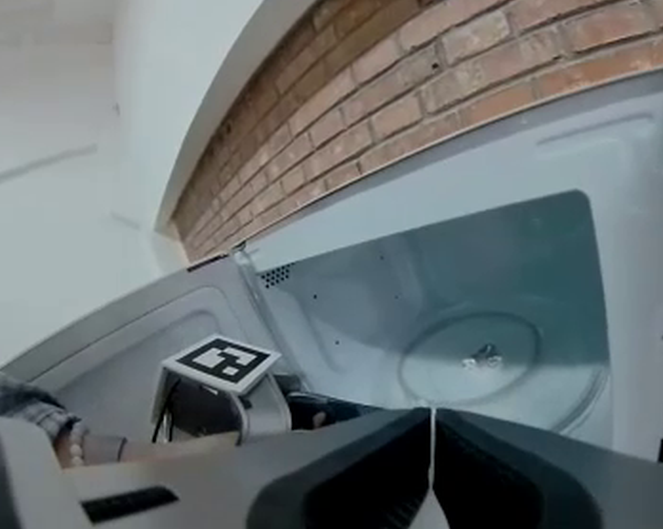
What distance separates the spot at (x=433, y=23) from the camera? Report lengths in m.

0.364 m

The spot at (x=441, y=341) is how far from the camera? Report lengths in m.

0.359 m

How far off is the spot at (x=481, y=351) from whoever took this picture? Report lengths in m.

0.299 m

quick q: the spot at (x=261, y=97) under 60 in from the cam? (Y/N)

Y

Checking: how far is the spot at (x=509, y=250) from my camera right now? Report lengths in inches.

12.9 in

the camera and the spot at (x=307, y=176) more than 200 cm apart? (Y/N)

N

